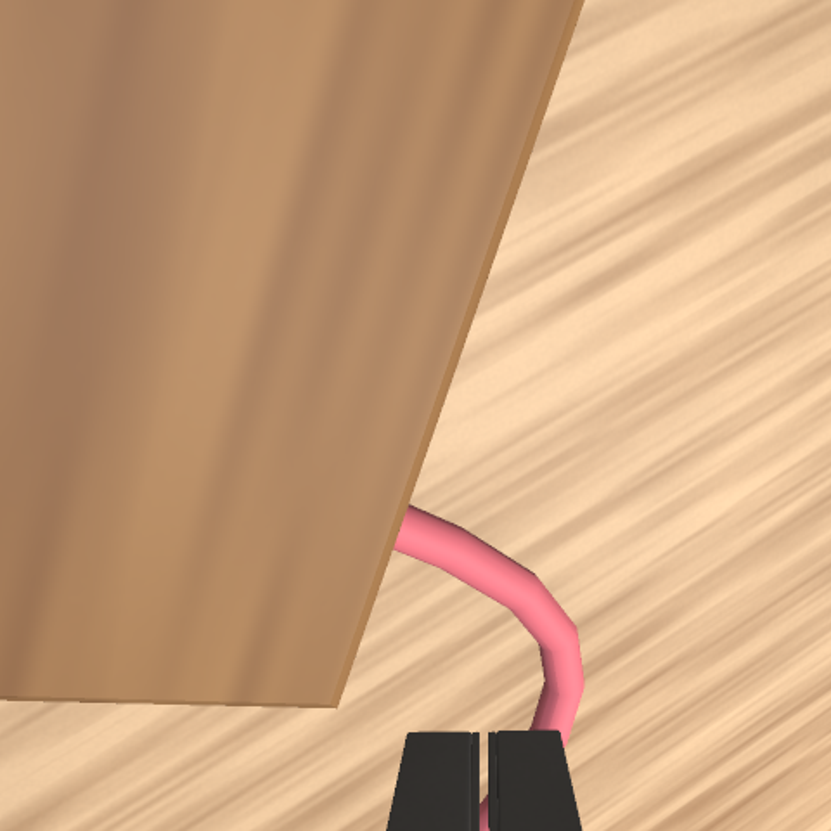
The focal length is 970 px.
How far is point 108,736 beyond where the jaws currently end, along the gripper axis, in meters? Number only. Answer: 0.016
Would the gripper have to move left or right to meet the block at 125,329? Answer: left
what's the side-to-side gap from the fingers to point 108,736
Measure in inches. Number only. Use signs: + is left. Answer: 2.0
